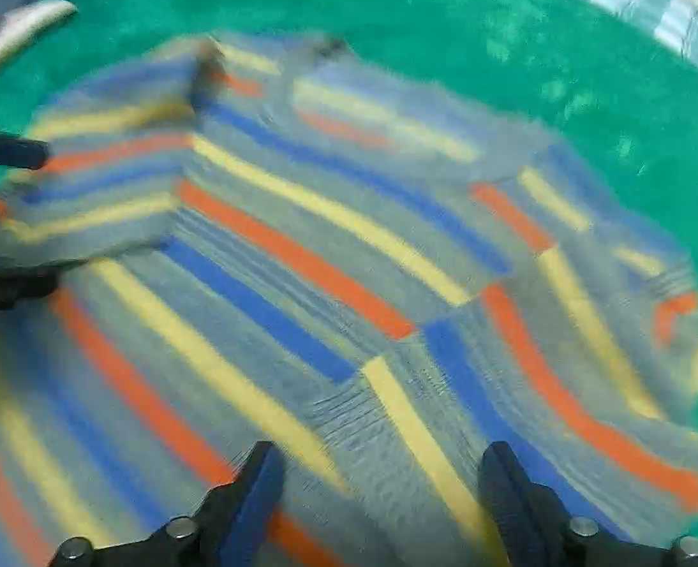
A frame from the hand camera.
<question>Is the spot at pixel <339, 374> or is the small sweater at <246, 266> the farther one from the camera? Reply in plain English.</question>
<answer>The small sweater at <246, 266> sits farther back.</answer>
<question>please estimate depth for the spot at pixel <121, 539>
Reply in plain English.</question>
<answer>Estimated at 9 centimeters.</answer>
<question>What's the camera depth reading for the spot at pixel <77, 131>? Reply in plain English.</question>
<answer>Its depth is about 19 centimeters.</answer>
